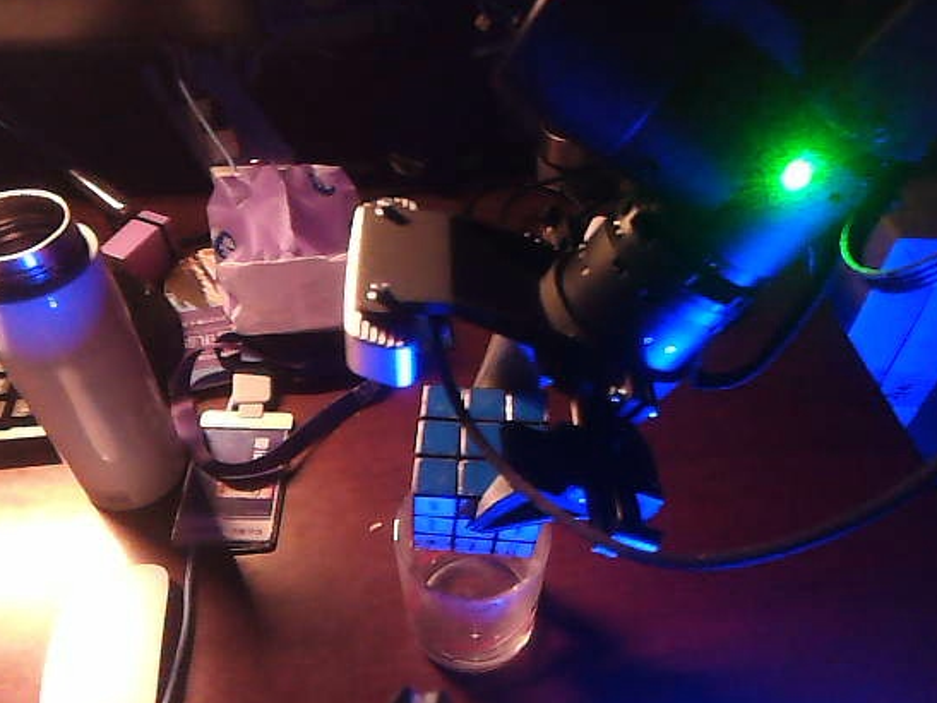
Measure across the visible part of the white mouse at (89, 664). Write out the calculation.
Real span ≈ 5.9 cm
Opposite edges: (47, 660), (158, 672)
Span in the image = sqrt((158 - 47)^2 + (672 - 660)^2) = 112 px
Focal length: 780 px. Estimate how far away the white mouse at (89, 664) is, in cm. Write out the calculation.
Depth = focal length * real span / span in the image = 780 * 5.9 / 112 = 41.1 cm
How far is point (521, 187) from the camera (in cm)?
73.1
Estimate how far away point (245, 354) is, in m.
0.564
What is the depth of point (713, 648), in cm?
44.8
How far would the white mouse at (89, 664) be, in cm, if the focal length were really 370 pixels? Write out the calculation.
Depth = focal length * real span / span in the image = 370 * 5.9 / 112 = 19.5 cm
